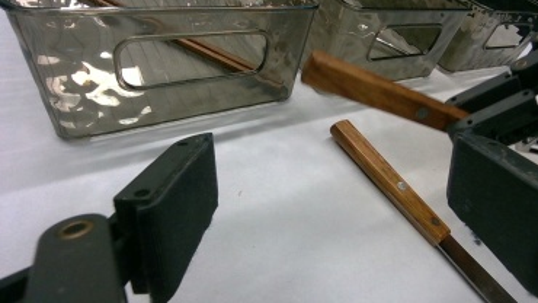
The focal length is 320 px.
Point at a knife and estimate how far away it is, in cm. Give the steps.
Position in the image: (380, 171)
Opposite edges: (413, 223), (430, 207)
Span in the image = √((430 - 413)² + (223 - 207)²) = 23 px
Real span ≈ 1.4 cm
Depth = focal length × real span / span in the image = 320 × 1.4 / 23 = 19.5 cm
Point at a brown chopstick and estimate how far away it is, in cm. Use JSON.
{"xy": [204, 50], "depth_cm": 25.3}
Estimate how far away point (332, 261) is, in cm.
15.8
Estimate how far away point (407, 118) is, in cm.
16.1
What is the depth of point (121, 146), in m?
0.177
